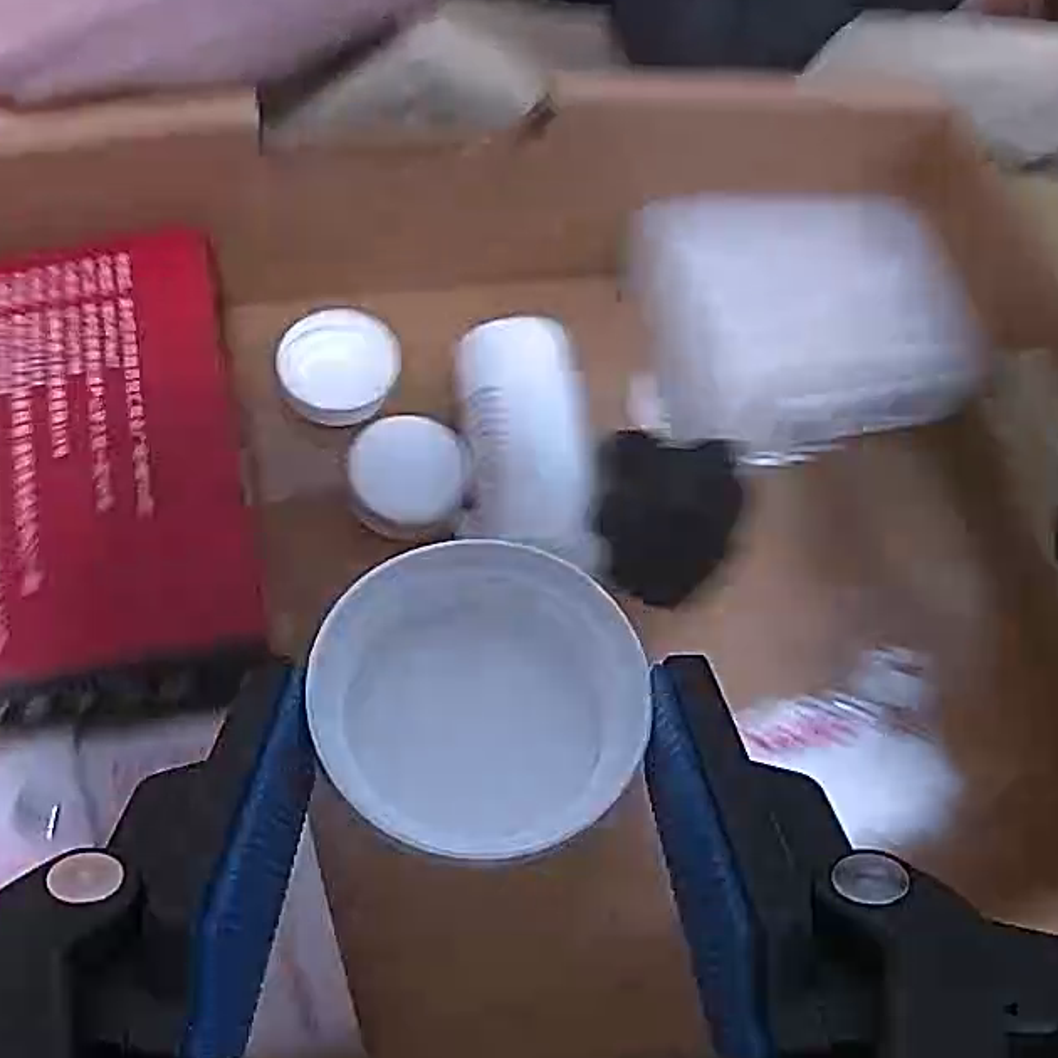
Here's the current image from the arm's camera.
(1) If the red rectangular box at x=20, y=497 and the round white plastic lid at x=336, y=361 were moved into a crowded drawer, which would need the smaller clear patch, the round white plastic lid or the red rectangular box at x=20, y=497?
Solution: The round white plastic lid.
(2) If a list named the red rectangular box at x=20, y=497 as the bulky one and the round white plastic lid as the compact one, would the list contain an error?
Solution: No.
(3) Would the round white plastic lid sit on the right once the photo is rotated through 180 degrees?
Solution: Yes.
